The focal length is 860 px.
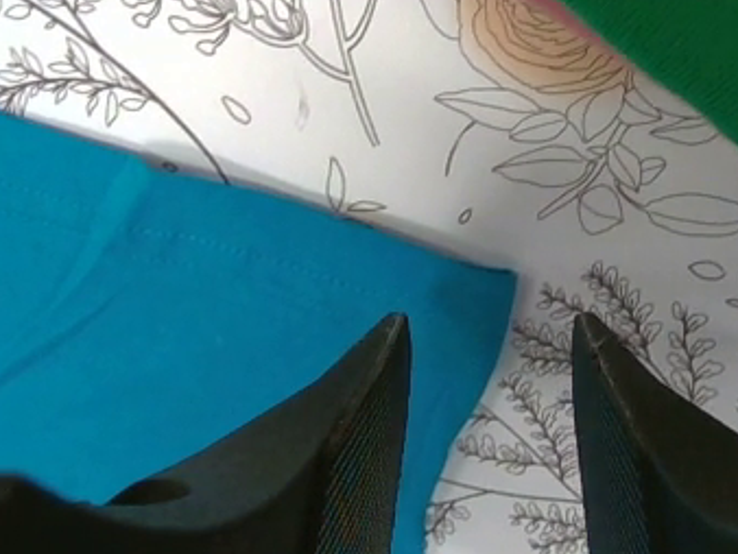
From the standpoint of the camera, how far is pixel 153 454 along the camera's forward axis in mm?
207

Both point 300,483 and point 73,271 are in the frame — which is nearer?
point 300,483

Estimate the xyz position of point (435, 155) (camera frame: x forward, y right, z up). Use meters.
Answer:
(0.164, 0.013, 0.023)

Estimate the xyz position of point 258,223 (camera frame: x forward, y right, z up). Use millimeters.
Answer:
(179, -22, 11)

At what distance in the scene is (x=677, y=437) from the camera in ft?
0.288

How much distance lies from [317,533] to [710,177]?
0.107m

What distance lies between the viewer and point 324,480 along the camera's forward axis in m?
0.081

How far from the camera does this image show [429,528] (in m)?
0.195

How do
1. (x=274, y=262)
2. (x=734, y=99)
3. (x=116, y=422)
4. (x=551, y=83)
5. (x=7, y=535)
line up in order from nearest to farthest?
1. (x=7, y=535)
2. (x=734, y=99)
3. (x=551, y=83)
4. (x=274, y=262)
5. (x=116, y=422)

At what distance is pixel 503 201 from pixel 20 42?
0.337 feet

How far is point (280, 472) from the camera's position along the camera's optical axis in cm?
8.3

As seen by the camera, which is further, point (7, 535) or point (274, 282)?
point (274, 282)

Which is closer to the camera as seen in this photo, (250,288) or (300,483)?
(300,483)

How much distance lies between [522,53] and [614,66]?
0.055 ft

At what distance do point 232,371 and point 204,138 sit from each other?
0.167 ft

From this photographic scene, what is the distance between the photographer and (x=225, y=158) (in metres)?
0.177

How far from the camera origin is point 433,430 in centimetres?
18.5

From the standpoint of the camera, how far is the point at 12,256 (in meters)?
0.198

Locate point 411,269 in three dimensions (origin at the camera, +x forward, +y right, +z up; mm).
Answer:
(173, 9, 2)

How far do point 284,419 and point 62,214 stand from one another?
0.110 metres

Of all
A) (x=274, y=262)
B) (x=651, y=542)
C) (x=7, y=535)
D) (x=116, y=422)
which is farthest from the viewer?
(x=116, y=422)

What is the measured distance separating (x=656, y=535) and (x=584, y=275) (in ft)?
0.330

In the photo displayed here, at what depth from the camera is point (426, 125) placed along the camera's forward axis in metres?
0.163
